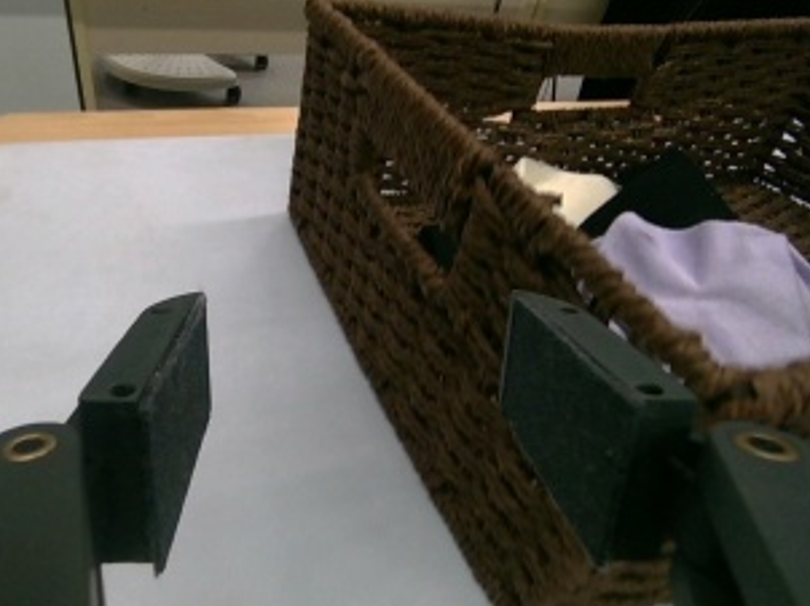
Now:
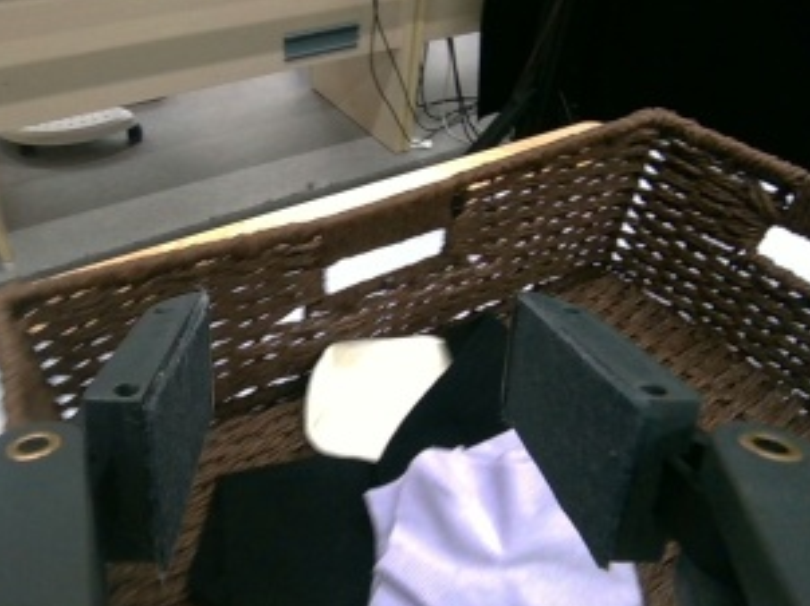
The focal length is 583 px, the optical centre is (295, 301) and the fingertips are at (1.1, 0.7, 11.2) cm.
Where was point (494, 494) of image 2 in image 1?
[690, 248]
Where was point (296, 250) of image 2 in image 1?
[530, 47]
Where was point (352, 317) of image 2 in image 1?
[550, 135]
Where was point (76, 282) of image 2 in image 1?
[374, 9]
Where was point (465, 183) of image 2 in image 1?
[674, 34]
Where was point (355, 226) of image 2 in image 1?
[581, 41]
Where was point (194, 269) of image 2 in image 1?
[453, 34]
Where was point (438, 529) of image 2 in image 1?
[639, 270]
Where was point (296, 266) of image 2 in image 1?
[524, 65]
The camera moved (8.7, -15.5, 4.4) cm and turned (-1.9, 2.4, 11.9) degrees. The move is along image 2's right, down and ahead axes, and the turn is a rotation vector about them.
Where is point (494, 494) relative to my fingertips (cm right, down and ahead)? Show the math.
Same point in image 1: (690, 248)
Lens distortion: small
Without the rotation = (690, 248) rotated by (1.9, -2.4, -11.9) degrees = (637, 154)
Disparity in y = 154 − 494 = -340 px
Pixels from centre = 154 − 301 = -147 px
Depth = (focal length × move down − pixels from centre × move ahead) ÷ disparity = (583 × (-15.5) − (-147) × 4.4) ÷ (-340) = (-9036.5 − (-646.8)) ÷ (-340) = -8389.7 ÷ (-340) = 24.7 cm
Right of the camera = (x − centre x) × depth ÷ focal length = (494 − 295) × 24.7 ÷ 583 = 8.4 cm
Down from the camera = (y − centre y) × depth ÷ focal length = (494 − 301) × 24.7 ÷ 583 = 8.2 cm
From the fingertips = (right, down, depth) − fingertips = (8.4, 8.2, 24.7) − (1.1, 0.7, 11.2) = (7.3, 7.5, 13.5) cm
Between the fingers? no
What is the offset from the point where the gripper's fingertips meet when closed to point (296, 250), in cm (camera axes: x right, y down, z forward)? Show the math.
Same point in image 1: (530, 47)
Lens distortion: small
Without the rotation = (530, 47) rotated by (1.9, -2.4, -11.9) degrees = (447, -13)
Disparity in y = -13 − 250 = -263 px
Pixels from centre = -13 − 301 = -314 px
Depth = (focal length × move down − pixels from centre × move ahead) ÷ disparity = (583 × (-15.5) − (-314) × 4.4) ÷ (-263) = (-9036.5 − (-1381.6)) ÷ (-263) = -7654.9 ÷ (-263) = 29.1 cm
Right of the camera = (x − centre x) × depth ÷ focal length = (296 − 295) × 29.1 ÷ 583 = 0.0 cm
Down from the camera = (y − centre y) × depth ÷ focal length = (250 − 301) × 29.1 ÷ 583 = -2.5 cm
From the fingertips = (right, down, depth) − fingertips = (0.0, -2.5, 29.1) − (1.1, 0.7, 11.2) = (-1.1, -3.2, 17.9) cm
Between the fingers? no
